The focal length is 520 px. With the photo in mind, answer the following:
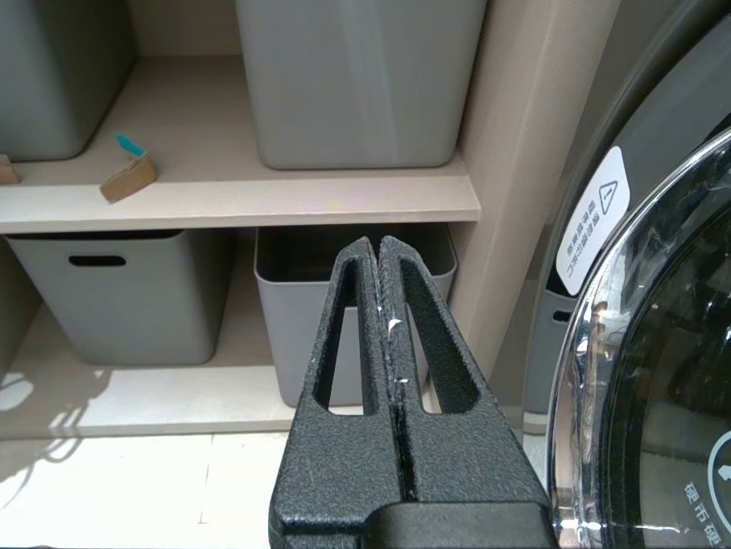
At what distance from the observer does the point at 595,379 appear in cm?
35.3

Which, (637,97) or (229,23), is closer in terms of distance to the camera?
(637,97)

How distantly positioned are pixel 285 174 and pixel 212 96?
20.4cm

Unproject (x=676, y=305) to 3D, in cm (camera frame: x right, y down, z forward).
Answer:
(17.7, 1.8, 30.5)

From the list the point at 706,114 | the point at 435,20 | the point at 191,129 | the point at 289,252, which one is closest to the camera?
the point at 706,114

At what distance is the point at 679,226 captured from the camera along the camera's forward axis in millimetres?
287

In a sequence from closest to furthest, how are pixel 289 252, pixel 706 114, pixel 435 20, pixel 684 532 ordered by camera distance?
pixel 706 114
pixel 684 532
pixel 435 20
pixel 289 252

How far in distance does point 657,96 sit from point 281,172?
38.6cm

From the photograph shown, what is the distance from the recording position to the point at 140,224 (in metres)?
0.53

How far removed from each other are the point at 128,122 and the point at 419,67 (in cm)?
37.4

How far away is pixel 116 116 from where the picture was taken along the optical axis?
643mm

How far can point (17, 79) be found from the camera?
500 mm

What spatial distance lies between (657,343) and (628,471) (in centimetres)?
9.5

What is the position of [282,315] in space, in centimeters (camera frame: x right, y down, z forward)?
(-10.4, 5.1, 64.7)

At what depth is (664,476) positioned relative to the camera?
0.33 meters

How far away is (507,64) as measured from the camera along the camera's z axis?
0.46 metres

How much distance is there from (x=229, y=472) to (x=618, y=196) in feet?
2.13

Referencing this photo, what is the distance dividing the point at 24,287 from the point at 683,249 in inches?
37.17

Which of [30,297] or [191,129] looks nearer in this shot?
[191,129]

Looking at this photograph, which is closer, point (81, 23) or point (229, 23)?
point (81, 23)

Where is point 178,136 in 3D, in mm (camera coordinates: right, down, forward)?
(-229, -168, 617)

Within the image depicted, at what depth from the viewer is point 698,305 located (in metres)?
0.30

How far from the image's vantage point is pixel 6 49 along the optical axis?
1.573ft
